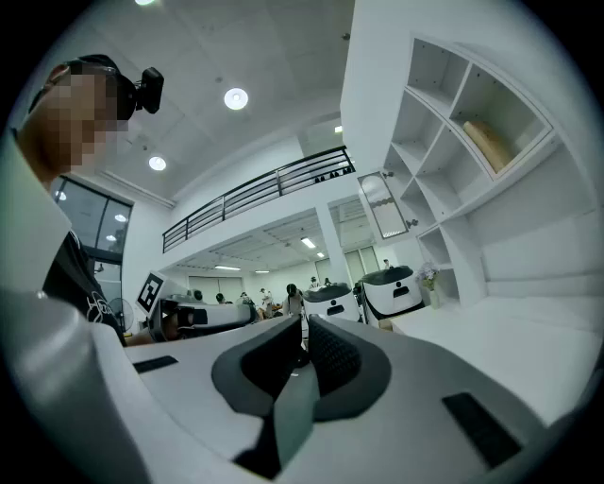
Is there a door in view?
Yes.

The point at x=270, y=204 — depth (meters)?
2.79 meters.

